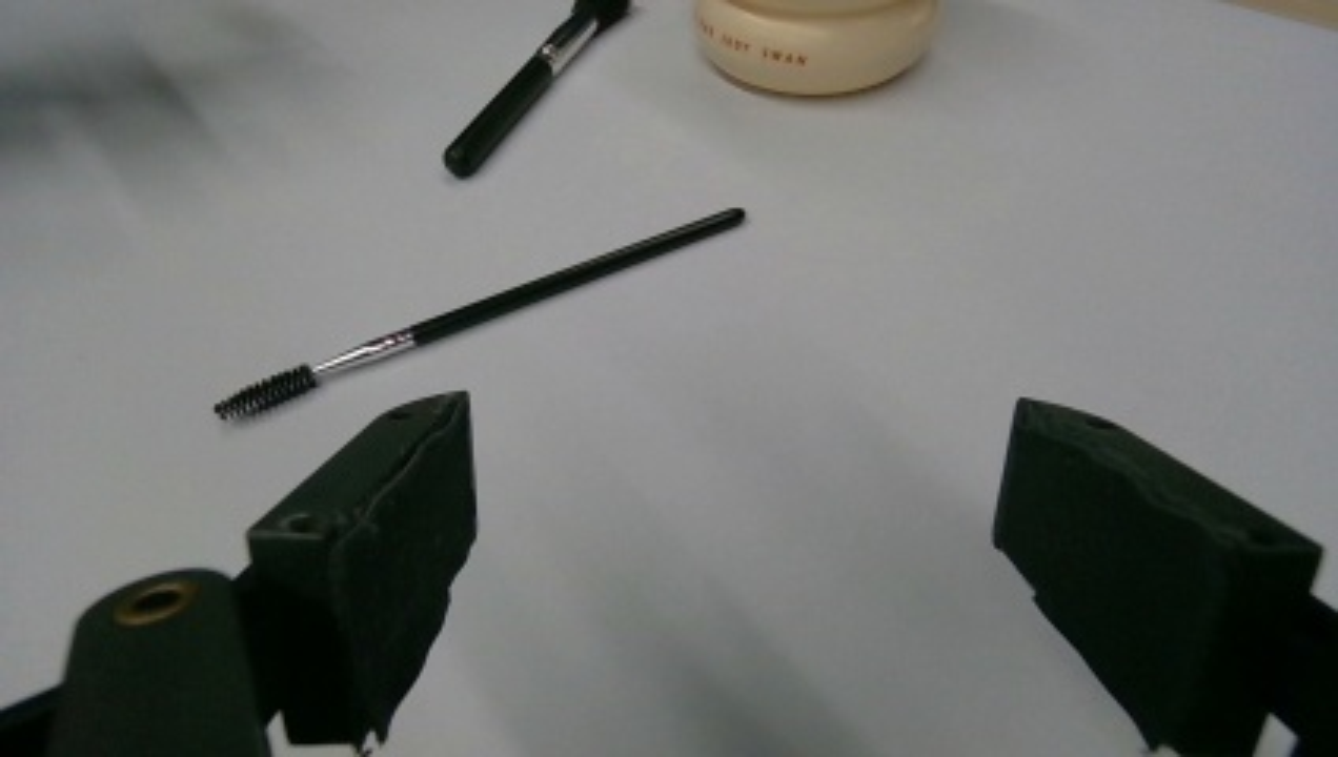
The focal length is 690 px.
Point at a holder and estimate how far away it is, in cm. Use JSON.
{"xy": [815, 39], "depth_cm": 25.6}
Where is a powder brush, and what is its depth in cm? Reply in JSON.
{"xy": [528, 86], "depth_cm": 28.6}
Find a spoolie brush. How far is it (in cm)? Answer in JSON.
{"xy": [474, 316], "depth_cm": 21.1}
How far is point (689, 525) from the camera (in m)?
0.17
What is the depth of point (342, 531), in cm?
6.4
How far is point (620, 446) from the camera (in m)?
0.18
